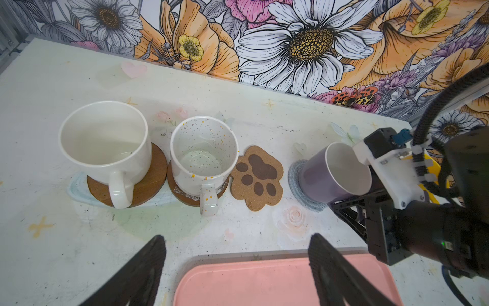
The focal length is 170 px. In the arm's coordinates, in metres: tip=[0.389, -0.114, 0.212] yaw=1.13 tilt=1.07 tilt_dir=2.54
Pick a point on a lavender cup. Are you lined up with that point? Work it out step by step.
Lavender cup: pixel (321, 179)
Going straight down, the gripper lands at: (199, 261)
Offset right in the picture ≈ 0.184 m
Offset up in the picture ≈ 0.107 m
Picture right, in the arm's axes = (cos(yaw), sin(yaw)) = (cos(1.13), sin(1.13)) = (0.427, 0.904)
Picture up, in the arm's axes = (-sin(yaw), cos(yaw)) = (-0.904, 0.427)
Move = offset right * picture right + offset up * picture up = 0.184 * (0.427, 0.904) + 0.107 * (-0.904, 0.427) = (-0.018, 0.212) m
Goal = tip + move = (0.389, -0.114) + (-0.018, 0.212) = (0.371, 0.098) m
Distance to move = sqrt((-0.018)^2 + 0.212^2) = 0.213 m
Lined up (within 0.02 m)? 0.213 >= 0.02, so no
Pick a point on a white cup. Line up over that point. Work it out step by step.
White cup: pixel (102, 134)
Going straight down, the gripper lands at: (199, 261)
Offset right in the picture ≈ -0.149 m
Offset up in the picture ≈ 0.131 m
Picture right, in the arm's axes = (cos(yaw), sin(yaw)) = (cos(1.13), sin(1.13)) = (0.427, 0.904)
Picture up, in the arm's axes = (-sin(yaw), cos(yaw)) = (-0.904, 0.427)
Move = offset right * picture right + offset up * picture up = -0.149 * (0.427, 0.904) + 0.131 * (-0.904, 0.427) = (-0.182, -0.079) m
Goal = tip + move = (0.389, -0.114) + (-0.182, -0.079) = (0.207, -0.193) m
Distance to move = sqrt((-0.182)^2 + (-0.079)^2) = 0.198 m
Already lined up (within 0.02 m)? 0.198 >= 0.02, so no
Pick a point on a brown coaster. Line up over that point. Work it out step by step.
Brown coaster: pixel (146, 188)
Going straight down, the gripper lands at: (199, 261)
Offset right in the picture ≈ -0.092 m
Offset up in the picture ≈ 0.089 m
Picture right, in the arm's axes = (cos(yaw), sin(yaw)) = (cos(1.13), sin(1.13)) = (0.427, 0.904)
Picture up, in the arm's axes = (-sin(yaw), cos(yaw)) = (-0.904, 0.427)
Move = offset right * picture right + offset up * picture up = -0.092 * (0.427, 0.904) + 0.089 * (-0.904, 0.427) = (-0.120, -0.045) m
Goal = tip + move = (0.389, -0.114) + (-0.120, -0.045) = (0.269, -0.159) m
Distance to move = sqrt((-0.120)^2 + (-0.045)^2) = 0.128 m
Already lined up (within 0.02 m)? 0.128 >= 0.02, so no
